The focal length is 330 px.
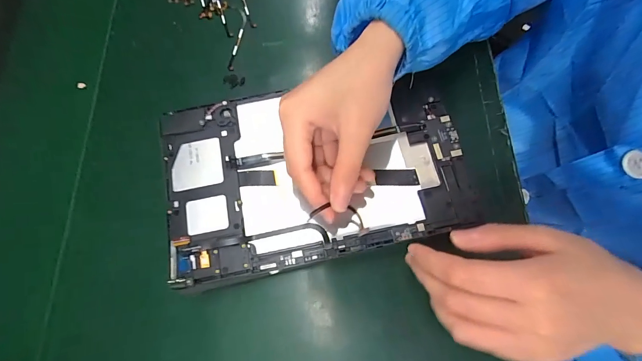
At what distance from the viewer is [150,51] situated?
35.4cm

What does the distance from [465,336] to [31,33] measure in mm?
504

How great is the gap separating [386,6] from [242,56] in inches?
6.88

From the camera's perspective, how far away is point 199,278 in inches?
9.81

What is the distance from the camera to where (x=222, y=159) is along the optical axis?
0.283 meters

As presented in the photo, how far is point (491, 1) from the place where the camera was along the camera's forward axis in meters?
0.271

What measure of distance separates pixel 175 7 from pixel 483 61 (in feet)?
1.092

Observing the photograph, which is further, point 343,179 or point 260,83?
point 260,83

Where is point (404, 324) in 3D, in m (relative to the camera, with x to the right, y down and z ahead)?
(0.067, 0.114, 0.264)

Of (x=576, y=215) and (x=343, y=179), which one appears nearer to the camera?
(x=343, y=179)

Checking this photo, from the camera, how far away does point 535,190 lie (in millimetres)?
337

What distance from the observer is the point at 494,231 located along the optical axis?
8.22 inches

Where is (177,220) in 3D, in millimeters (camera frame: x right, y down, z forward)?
(-114, 32, 266)

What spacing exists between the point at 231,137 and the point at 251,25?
0.145m

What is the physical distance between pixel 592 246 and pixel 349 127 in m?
0.168

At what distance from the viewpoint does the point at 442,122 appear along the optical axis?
281 mm

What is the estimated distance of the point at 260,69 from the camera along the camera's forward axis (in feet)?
1.114

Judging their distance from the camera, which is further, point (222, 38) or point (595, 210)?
point (222, 38)

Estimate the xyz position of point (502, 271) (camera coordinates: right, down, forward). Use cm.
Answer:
(10.3, 5.1, 18.8)

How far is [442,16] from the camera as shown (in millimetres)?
231

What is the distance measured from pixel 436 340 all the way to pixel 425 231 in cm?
8.6

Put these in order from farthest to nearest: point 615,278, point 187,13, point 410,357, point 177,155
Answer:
point 187,13, point 177,155, point 410,357, point 615,278

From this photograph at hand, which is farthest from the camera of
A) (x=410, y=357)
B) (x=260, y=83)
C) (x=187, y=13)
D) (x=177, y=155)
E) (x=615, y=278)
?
(x=187, y=13)
